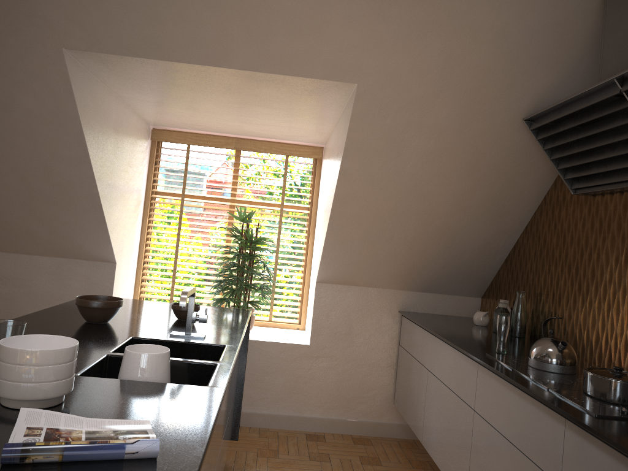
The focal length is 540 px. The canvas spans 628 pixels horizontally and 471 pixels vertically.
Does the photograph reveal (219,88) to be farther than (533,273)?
No

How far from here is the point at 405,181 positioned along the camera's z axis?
3.22 meters

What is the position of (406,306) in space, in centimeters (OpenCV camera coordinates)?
(69, 71, 406)

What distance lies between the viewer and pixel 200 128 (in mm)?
4382

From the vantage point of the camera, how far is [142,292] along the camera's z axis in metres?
4.56

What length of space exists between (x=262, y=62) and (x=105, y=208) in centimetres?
159

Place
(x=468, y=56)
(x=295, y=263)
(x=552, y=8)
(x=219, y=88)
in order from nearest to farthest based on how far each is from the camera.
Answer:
(x=552, y=8) → (x=468, y=56) → (x=219, y=88) → (x=295, y=263)

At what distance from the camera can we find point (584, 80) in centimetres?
268

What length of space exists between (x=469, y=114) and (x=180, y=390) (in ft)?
6.68

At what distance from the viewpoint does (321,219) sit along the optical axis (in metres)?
4.09

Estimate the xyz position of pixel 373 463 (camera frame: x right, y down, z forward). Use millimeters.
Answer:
(385, 1614, 3495)

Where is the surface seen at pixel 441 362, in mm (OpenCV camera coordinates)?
(707, 836, 3021)

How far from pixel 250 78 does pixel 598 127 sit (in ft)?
5.47

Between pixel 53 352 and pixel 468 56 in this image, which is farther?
pixel 468 56

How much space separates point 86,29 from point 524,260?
2.83 metres

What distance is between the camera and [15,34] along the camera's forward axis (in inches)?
102

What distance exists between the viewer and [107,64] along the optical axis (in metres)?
2.83

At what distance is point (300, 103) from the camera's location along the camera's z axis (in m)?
3.26

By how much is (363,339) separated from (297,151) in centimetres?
164

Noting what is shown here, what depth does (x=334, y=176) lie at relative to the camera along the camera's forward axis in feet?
11.2

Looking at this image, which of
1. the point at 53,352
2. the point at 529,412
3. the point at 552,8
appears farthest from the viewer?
the point at 552,8

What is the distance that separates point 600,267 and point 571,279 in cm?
27

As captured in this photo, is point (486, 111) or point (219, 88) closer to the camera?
point (486, 111)
